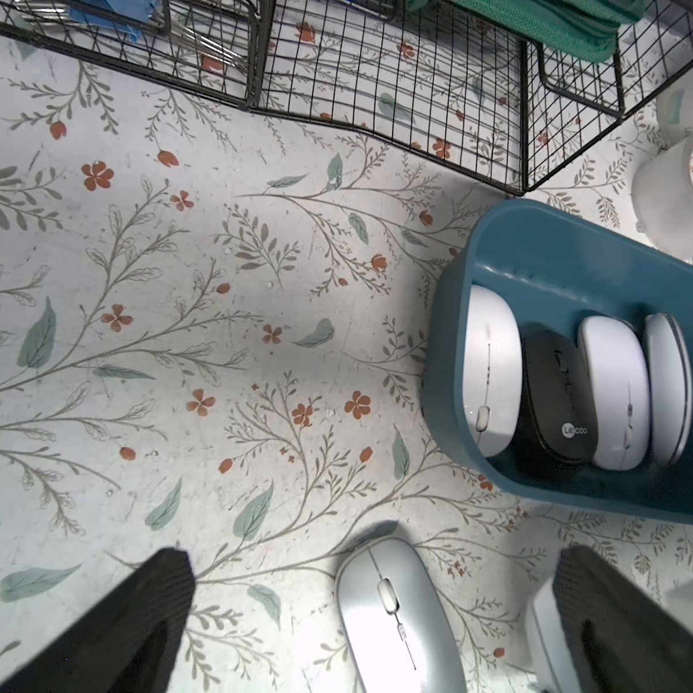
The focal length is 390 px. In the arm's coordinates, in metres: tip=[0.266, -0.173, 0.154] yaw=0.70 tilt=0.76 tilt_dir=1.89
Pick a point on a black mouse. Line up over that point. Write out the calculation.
Black mouse: pixel (555, 409)
Going straight down, the gripper lands at: (287, 494)
Error right in the image ≈ 0.169 m
Error up in the image ≈ 0.047 m
Image right, in the arm's axes = (cos(yaw), sin(yaw)) = (cos(0.70), sin(0.70)) = (0.765, 0.644)
Image up, in the arm's axes = (-sin(yaw), cos(yaw)) = (-0.644, 0.765)
Move = error right × image right + error up × image up = 0.169 × (0.765, 0.644) + 0.047 × (-0.644, 0.765) = (0.099, 0.145) m
New position = tip + move = (0.266, -0.173) + (0.099, 0.145) = (0.365, -0.028) m
Distance to move = √(0.099² + 0.145²) = 0.176 m
Already lined up (within 0.02 m)? 0.176 ≥ 0.02, so no
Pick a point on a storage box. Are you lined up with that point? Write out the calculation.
Storage box: pixel (595, 239)
Going straight down, the gripper lands at: (287, 494)
Error right in the image ≈ 0.185 m
Error up in the image ≈ 0.149 m
Image right, in the arm's axes = (cos(yaw), sin(yaw)) = (cos(0.70), sin(0.70)) = (0.765, 0.644)
Image up, in the arm's axes = (-sin(yaw), cos(yaw)) = (-0.644, 0.765)
Move = error right × image right + error up × image up = 0.185 × (0.765, 0.644) + 0.149 × (-0.644, 0.765) = (0.046, 0.233) m
New position = tip + move = (0.266, -0.173) + (0.046, 0.233) = (0.312, 0.060) m
Distance to move = √(0.046² + 0.233²) = 0.237 m
Lined up (within 0.02 m)? 0.237 ≥ 0.02, so no
